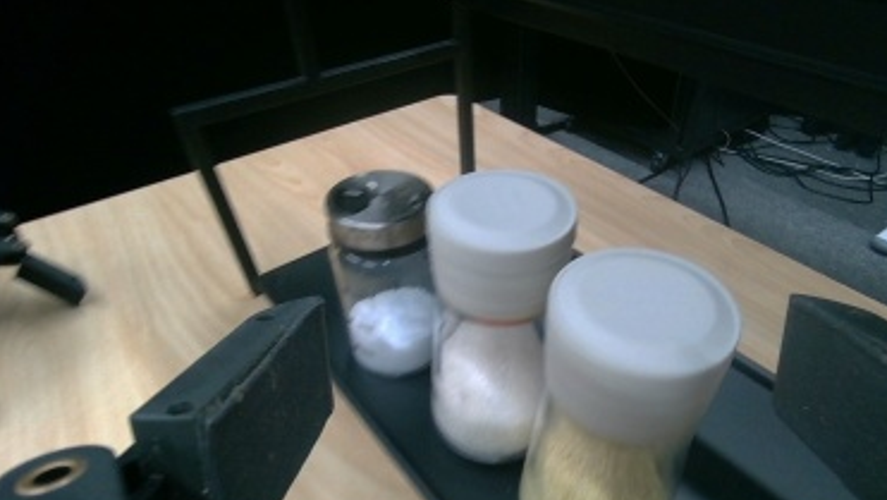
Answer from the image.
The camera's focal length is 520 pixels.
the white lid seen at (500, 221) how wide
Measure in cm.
Around 4.5 centimeters
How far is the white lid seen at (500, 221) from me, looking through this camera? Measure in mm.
Around 159 millimeters
